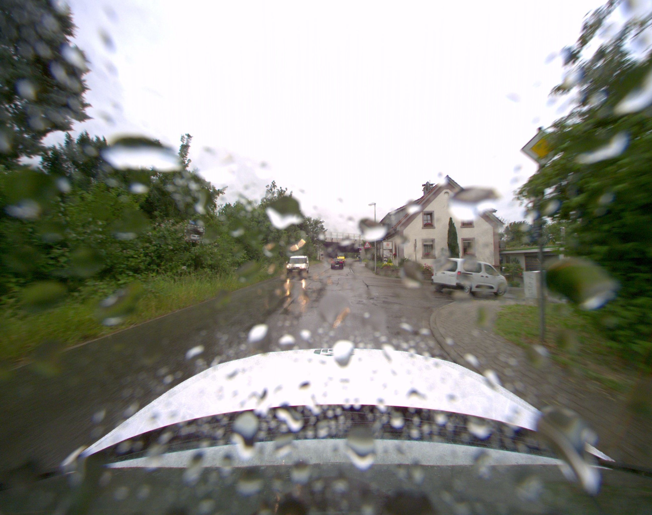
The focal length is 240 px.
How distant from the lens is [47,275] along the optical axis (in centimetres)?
567

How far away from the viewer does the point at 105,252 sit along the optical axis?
7.42 meters

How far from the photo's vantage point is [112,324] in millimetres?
5429

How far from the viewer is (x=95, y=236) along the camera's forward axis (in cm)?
718

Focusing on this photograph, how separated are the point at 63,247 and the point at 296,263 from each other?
16521 millimetres

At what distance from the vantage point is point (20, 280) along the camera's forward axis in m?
5.03

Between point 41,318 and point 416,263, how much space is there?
2286cm

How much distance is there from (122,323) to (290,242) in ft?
125

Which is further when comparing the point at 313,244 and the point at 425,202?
the point at 313,244

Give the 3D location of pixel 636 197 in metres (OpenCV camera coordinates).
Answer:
(2.96, -0.56, 2.36)

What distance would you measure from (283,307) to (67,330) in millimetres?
4555

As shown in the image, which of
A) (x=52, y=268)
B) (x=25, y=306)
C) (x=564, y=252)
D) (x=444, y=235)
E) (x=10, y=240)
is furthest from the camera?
(x=444, y=235)

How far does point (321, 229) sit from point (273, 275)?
192 ft

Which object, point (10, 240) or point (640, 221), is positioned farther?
point (10, 240)

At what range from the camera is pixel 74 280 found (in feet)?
20.2

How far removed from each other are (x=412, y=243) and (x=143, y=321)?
2123 centimetres

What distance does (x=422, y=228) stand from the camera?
23.2m

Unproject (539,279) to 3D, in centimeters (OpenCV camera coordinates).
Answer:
(317, 36, 370)

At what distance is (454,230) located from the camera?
21.8m

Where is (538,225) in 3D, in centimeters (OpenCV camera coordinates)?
(315, -46, 370)

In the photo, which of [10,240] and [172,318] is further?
[172,318]

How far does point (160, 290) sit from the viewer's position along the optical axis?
7.34 m

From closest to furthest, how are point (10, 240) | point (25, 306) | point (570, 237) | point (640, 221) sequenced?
1. point (640, 221)
2. point (570, 237)
3. point (10, 240)
4. point (25, 306)
